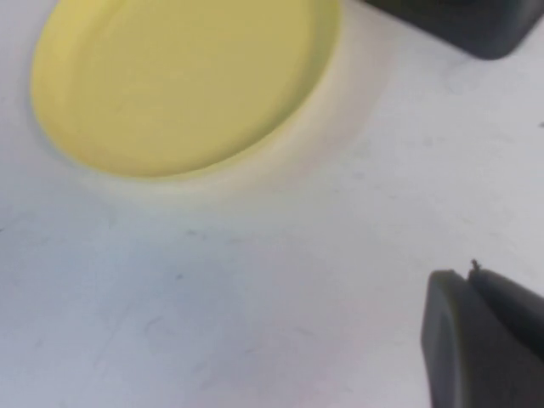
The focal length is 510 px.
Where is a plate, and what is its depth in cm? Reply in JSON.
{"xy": [150, 88], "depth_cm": 32.2}
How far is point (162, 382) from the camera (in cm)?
24.8
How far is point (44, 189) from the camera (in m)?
0.31
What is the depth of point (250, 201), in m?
0.28
